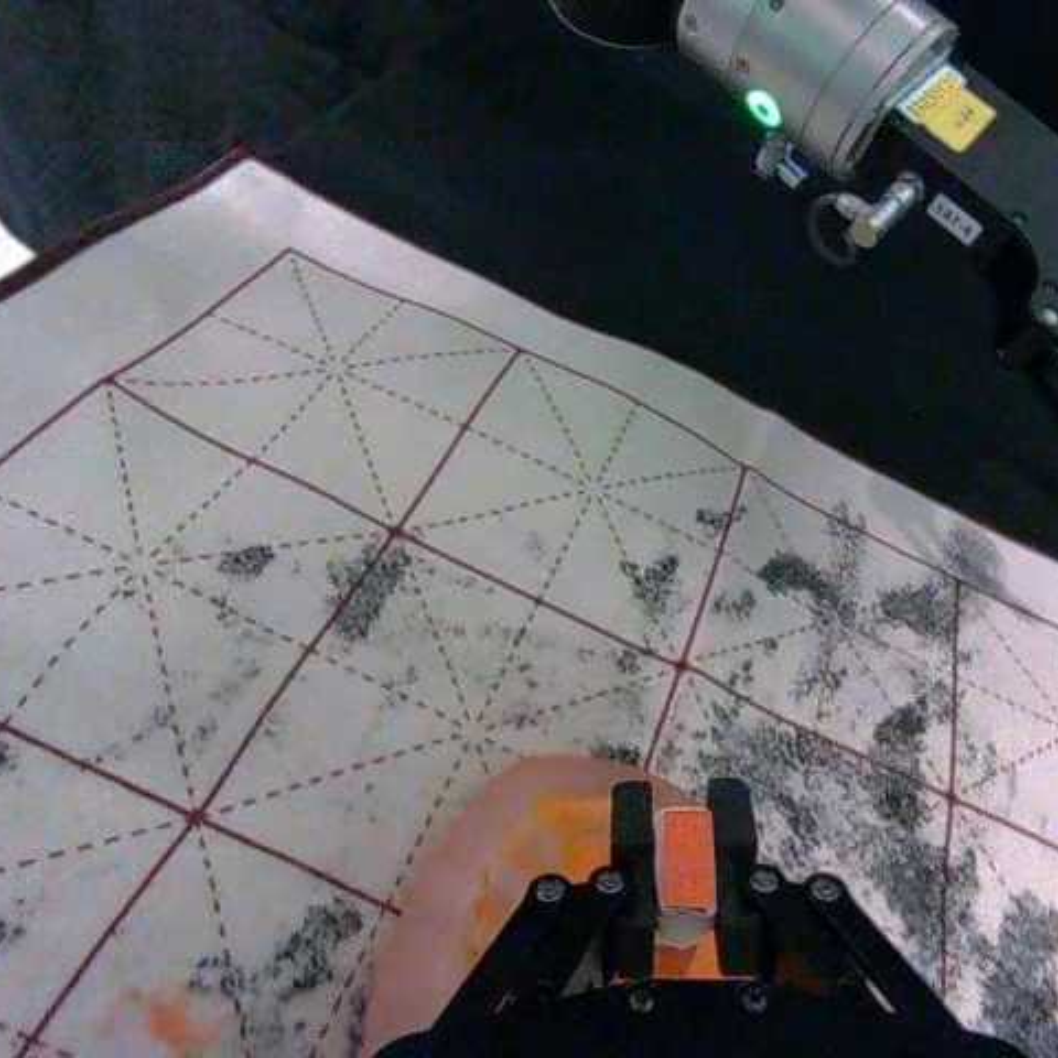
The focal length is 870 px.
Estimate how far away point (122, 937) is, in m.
0.18
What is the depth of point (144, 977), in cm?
18.1
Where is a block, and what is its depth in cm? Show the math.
Pixel: (688, 858)
Endpoints: (684, 807), (689, 946)
Size in pixels = √((689 − 684)² + (946 − 807)²) = 139 px
Actual size ≈ 2.4 cm
Distance = focal length × actual size / size in pixels = 870 × 2.4 / 139 = 15.0 cm
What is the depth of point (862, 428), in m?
0.39
